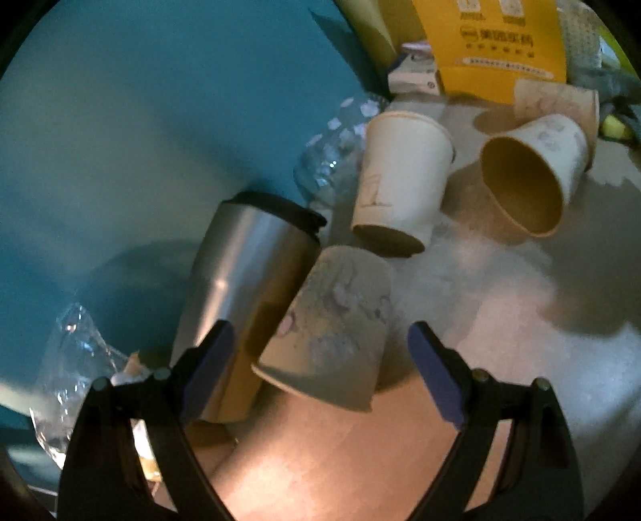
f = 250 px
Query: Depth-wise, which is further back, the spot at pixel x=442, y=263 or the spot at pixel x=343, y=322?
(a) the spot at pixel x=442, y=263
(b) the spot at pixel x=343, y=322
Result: (a)
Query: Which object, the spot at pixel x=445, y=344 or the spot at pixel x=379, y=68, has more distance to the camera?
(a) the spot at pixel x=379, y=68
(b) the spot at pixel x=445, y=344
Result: (a)
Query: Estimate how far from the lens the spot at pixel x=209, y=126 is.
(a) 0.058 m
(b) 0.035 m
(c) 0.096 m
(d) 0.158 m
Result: (d)
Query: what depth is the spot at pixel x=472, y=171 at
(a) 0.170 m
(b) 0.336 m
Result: (a)
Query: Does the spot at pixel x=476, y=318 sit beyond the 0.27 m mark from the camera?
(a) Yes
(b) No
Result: (b)
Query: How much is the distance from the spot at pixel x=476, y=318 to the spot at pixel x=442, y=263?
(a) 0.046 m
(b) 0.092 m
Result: (a)
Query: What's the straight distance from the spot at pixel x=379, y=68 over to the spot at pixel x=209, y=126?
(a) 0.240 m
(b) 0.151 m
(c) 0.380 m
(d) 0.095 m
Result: (a)
